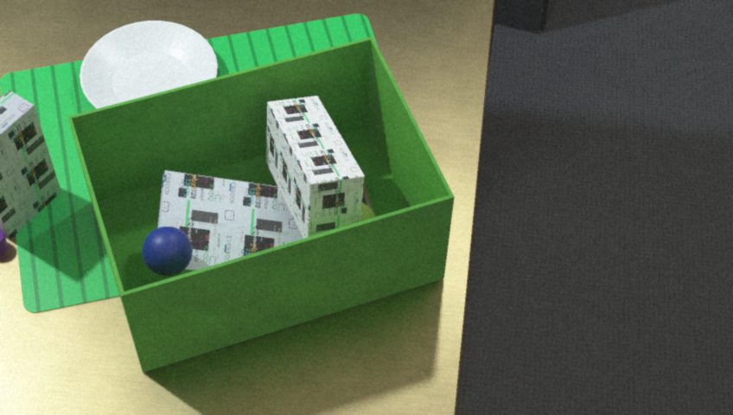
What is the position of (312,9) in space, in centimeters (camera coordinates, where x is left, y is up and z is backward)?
(7.8, 28.6, -177.4)

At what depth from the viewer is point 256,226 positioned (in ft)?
4.824

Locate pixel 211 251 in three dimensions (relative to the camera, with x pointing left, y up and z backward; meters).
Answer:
(0.183, -0.051, -1.443)

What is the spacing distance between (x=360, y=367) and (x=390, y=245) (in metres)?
0.151

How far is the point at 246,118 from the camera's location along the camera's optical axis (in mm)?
1540

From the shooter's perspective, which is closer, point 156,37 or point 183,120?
point 183,120

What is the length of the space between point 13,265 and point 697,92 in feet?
5.581

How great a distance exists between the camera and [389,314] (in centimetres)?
148.0

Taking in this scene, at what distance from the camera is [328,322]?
4.827 ft

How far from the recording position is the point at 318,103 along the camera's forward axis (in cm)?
149.7

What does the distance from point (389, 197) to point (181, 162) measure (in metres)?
0.269

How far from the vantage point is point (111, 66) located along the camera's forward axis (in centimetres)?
169.3

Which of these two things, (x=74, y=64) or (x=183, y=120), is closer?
(x=183, y=120)

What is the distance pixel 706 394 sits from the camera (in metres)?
2.275

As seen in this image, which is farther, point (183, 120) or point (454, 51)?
point (454, 51)

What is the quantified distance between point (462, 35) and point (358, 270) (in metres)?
0.482

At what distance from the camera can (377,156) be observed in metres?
1.613
